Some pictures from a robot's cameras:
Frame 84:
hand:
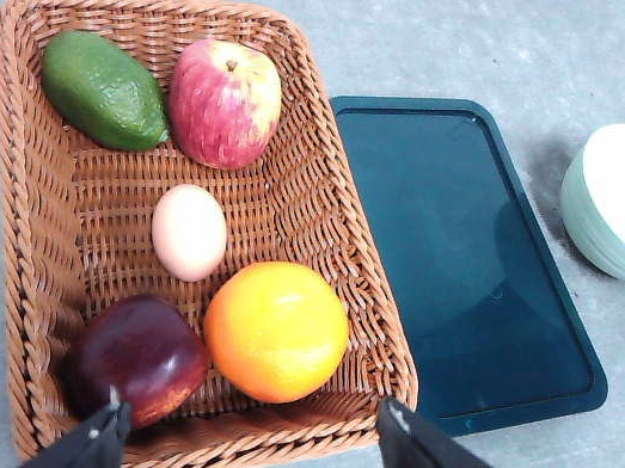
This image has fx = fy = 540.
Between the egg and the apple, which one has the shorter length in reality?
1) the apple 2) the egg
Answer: 2
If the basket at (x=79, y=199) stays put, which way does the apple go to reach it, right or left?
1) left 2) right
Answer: 1
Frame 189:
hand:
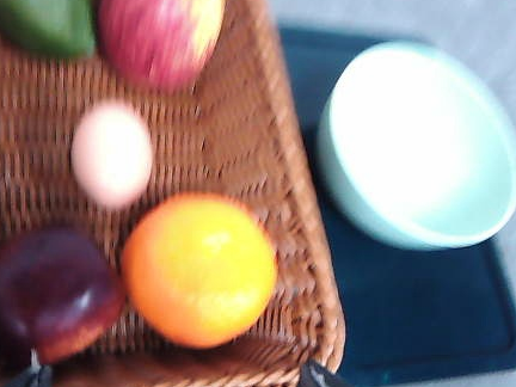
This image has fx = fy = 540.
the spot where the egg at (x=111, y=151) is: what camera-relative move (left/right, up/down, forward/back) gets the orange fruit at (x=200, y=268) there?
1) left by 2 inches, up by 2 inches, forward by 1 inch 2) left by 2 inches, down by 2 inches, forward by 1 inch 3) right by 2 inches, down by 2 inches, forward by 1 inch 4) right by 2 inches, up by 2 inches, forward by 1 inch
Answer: 1
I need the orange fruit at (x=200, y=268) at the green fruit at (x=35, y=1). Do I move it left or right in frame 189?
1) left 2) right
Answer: 1
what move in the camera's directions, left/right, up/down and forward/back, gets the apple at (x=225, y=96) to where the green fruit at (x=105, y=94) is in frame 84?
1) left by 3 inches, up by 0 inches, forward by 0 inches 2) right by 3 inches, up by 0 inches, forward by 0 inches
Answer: 1
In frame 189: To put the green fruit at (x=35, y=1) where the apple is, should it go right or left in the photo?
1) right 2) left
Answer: 1
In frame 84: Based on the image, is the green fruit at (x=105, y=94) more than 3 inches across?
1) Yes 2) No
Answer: 2
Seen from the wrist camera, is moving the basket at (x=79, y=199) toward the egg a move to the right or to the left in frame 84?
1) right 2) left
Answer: 1
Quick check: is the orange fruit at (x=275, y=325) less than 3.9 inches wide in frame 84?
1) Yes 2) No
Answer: 1
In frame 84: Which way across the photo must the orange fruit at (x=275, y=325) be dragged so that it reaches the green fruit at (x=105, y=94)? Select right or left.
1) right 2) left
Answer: 2
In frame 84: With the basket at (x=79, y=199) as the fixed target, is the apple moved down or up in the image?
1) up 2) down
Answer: 2
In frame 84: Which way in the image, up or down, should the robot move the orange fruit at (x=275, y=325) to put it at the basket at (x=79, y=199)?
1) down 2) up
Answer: 2
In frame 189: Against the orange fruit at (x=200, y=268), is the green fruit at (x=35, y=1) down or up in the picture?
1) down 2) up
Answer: 2
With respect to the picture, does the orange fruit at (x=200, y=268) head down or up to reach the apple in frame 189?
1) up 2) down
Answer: 1
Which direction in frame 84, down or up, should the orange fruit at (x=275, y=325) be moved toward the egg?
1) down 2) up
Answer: 2
